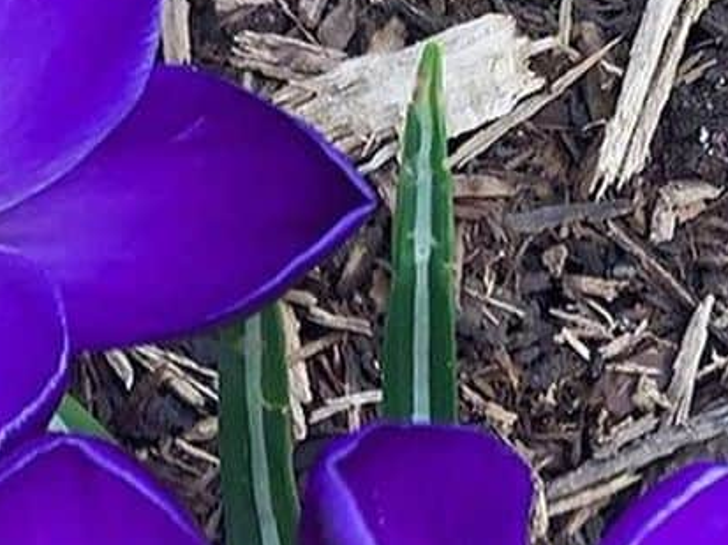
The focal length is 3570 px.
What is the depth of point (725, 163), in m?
0.32
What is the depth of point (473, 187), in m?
0.32
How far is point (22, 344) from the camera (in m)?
0.25
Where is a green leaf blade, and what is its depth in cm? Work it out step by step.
Position in the image: (420, 260)
Edge pixels: (416, 417), (429, 43)
Apparent size = sqrt((429 - 416)**2 + (417 - 43)**2) = 374 px
Physical size ~ 2.6 cm
Depth = focal length * physical size / apparent size = 3570 * 2.6 / 374 = 24.8 cm
